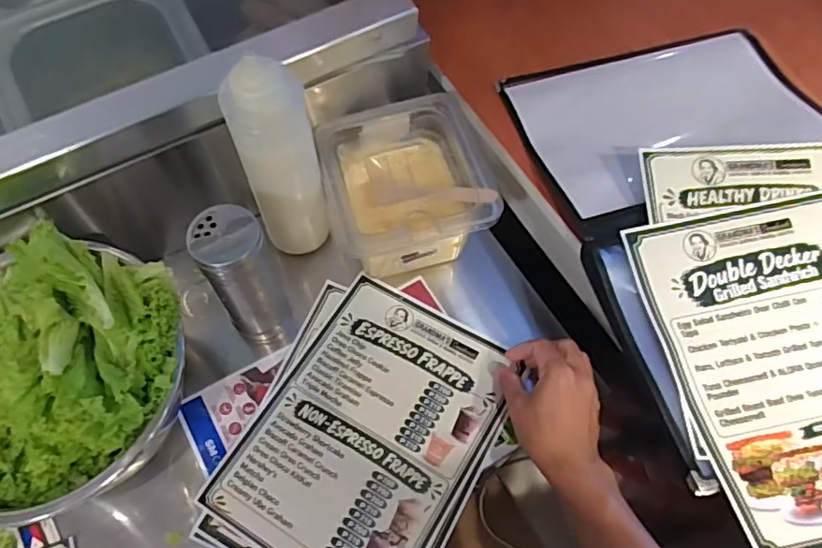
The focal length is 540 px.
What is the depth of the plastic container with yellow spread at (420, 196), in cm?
58.5
